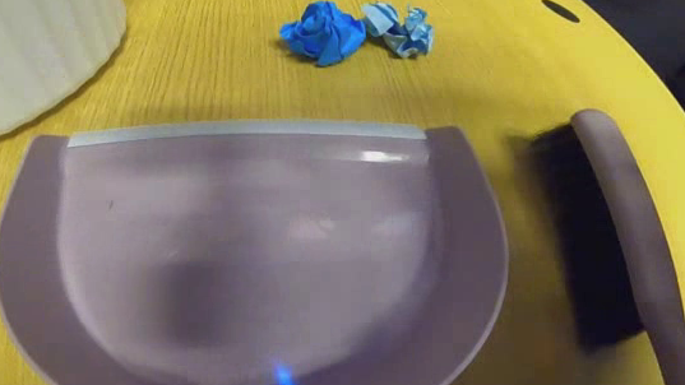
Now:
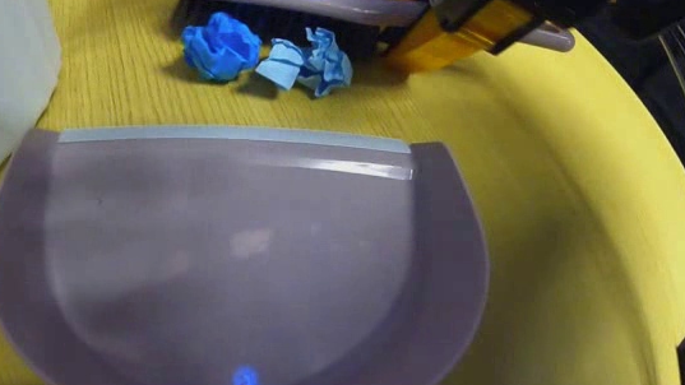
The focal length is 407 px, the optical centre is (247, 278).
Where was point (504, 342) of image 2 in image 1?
out of view
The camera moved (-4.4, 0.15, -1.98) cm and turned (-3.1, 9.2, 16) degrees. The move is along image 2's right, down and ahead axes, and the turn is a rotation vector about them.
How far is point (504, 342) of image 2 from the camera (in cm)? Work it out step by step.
Same point in image 1: out of view, so can't triangulate
Depth by eye ≈ 18.8 cm
